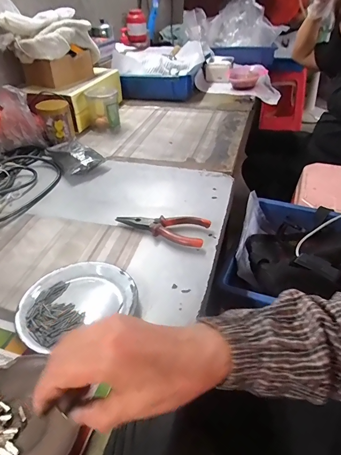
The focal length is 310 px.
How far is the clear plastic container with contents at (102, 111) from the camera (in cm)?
82.5
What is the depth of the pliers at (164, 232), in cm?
48.2
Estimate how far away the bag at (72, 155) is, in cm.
66.4
